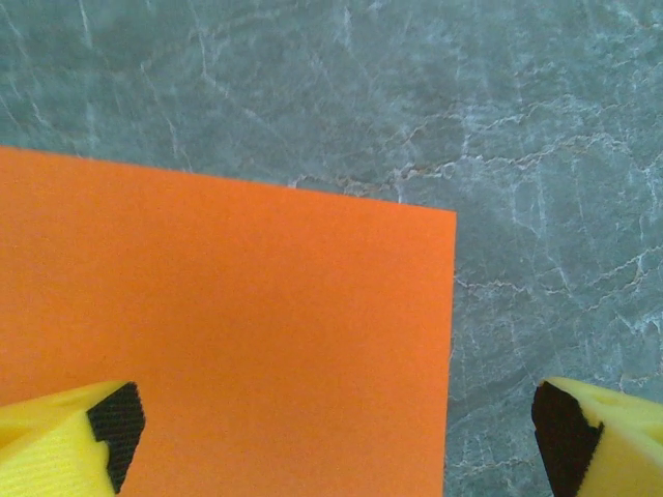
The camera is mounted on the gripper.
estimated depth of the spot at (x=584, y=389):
0.080 m
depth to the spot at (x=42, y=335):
0.102 m
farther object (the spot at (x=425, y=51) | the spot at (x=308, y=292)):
the spot at (x=425, y=51)
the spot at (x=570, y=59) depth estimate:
0.181 m
